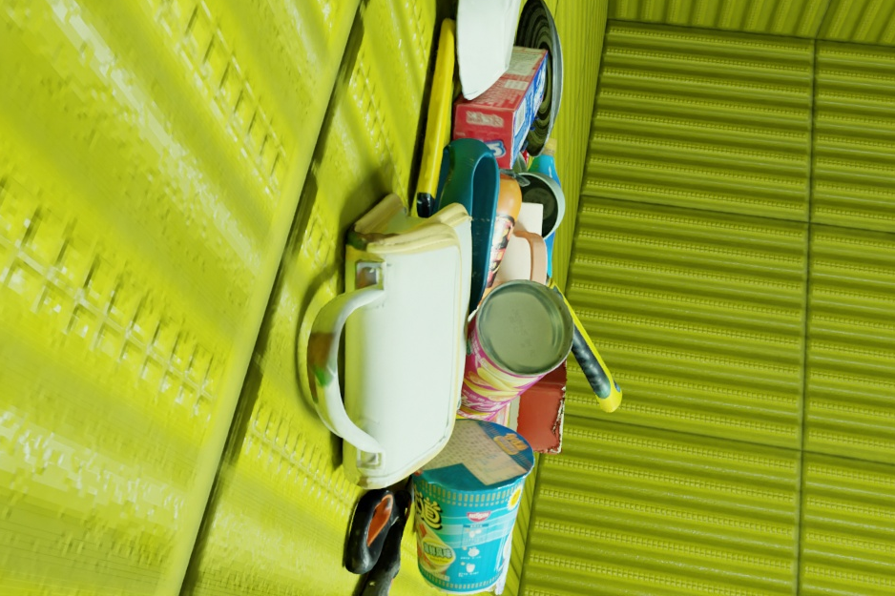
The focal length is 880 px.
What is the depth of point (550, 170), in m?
1.22
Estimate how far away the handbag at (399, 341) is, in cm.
52.2
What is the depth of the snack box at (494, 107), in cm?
82.3
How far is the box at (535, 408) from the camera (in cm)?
100.0
